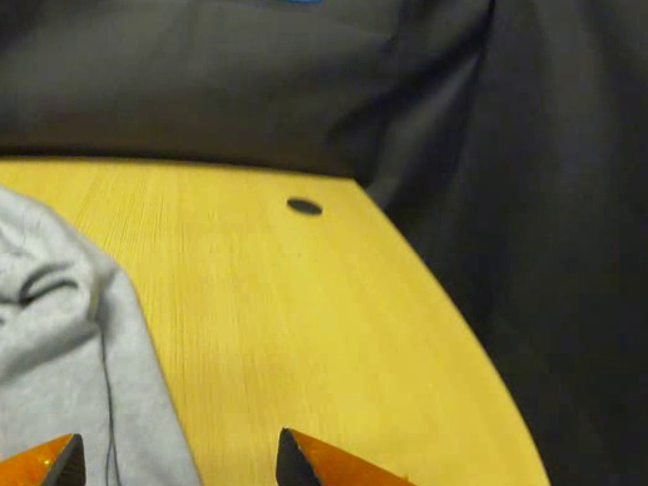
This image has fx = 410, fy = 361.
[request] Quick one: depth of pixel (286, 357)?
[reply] 13.3in.
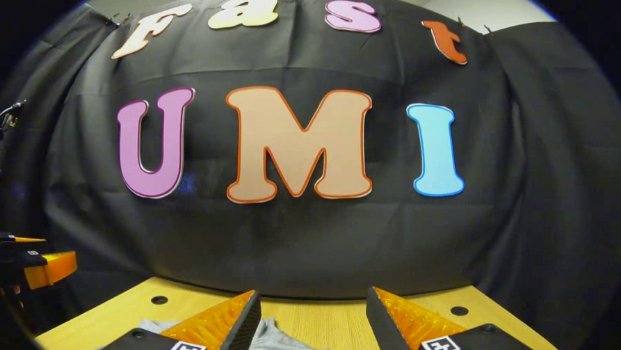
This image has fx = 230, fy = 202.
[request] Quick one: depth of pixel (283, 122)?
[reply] 19.6in.
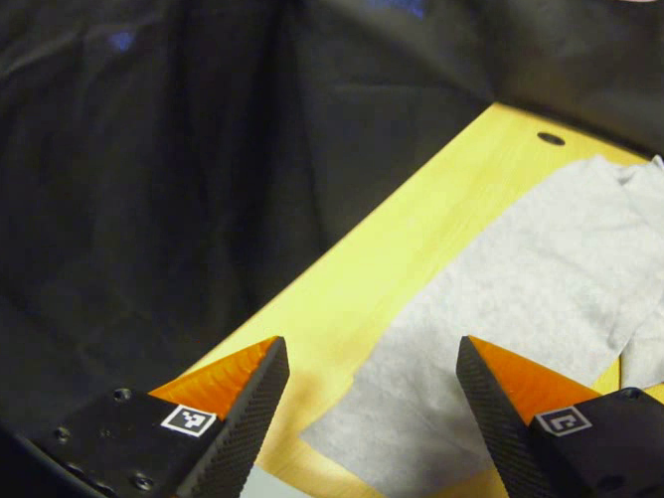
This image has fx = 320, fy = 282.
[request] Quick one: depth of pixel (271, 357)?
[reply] 5.2in.
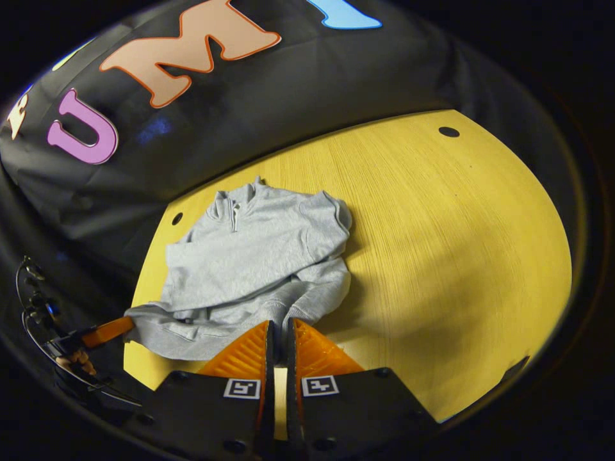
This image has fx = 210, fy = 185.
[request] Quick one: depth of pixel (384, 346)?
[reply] 8.1in.
